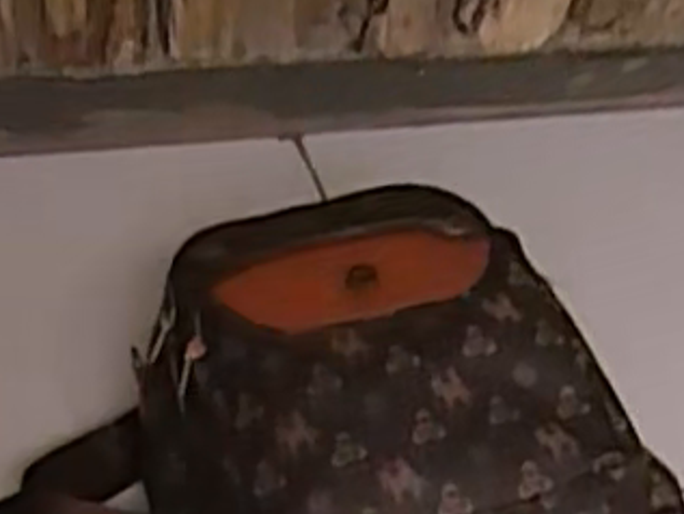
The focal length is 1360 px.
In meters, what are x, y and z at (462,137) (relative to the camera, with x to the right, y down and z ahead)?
(0.095, -0.095, 1.093)

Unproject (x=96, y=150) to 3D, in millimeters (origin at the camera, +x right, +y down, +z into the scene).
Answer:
(-185, -80, 1016)

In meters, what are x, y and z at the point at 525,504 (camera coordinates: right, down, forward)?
(0.089, 0.120, 0.662)

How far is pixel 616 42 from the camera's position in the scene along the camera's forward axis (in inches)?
44.34

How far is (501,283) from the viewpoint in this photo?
0.729 metres

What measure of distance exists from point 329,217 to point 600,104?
40.6 centimetres

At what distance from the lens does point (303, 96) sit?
1050mm

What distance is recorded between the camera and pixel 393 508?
2.145 ft

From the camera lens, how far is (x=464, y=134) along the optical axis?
3.594 feet

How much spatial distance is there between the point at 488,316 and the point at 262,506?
0.156m

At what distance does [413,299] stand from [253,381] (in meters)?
0.096

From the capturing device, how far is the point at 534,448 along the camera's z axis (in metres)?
0.677

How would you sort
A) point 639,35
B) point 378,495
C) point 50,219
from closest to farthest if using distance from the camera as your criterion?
1. point 378,495
2. point 50,219
3. point 639,35

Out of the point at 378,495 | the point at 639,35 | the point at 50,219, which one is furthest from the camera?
the point at 639,35

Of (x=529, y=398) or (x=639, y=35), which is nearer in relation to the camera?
(x=529, y=398)

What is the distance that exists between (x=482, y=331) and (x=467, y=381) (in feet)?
0.094

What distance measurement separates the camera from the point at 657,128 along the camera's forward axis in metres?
1.128

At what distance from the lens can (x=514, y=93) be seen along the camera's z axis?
3.611 ft

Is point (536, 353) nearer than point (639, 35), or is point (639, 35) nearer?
point (536, 353)

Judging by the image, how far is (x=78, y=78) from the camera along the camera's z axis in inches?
39.20

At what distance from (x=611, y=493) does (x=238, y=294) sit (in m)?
0.221

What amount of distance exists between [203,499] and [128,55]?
0.415 metres

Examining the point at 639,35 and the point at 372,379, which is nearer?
the point at 372,379
